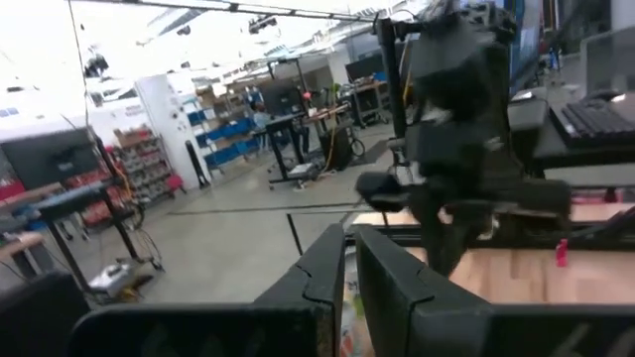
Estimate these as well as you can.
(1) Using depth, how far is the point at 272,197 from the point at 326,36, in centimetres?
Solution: 301.5 centimetres
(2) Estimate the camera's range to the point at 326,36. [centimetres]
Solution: 554.7 centimetres
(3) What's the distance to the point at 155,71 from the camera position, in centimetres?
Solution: 534.2 centimetres
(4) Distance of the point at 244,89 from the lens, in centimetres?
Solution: 575.7 centimetres
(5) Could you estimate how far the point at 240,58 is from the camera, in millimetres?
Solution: 5561 millimetres
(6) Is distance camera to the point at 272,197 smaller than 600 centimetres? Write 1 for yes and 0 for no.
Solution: 1
